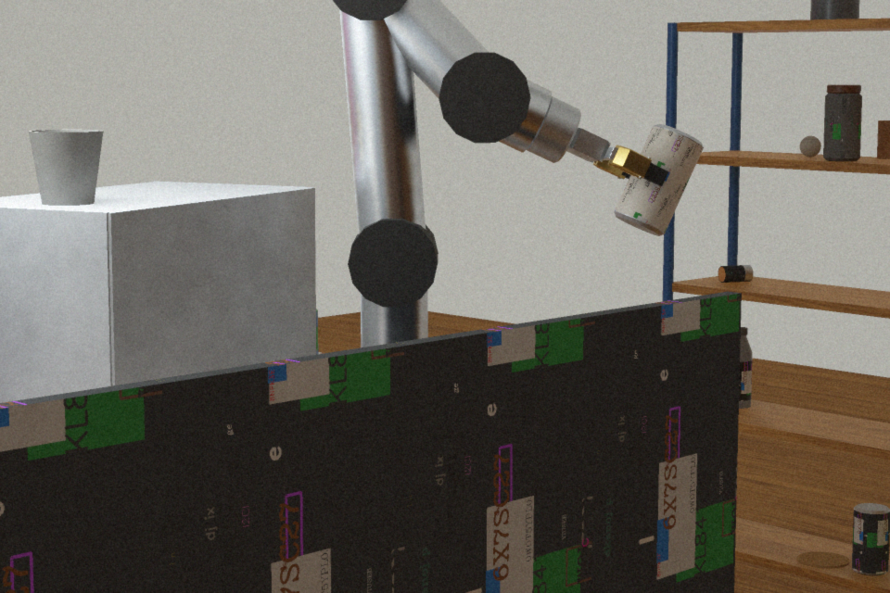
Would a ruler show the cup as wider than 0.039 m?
yes

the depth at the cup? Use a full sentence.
Along the camera's viewing axis, the cup is 1.91 m out.

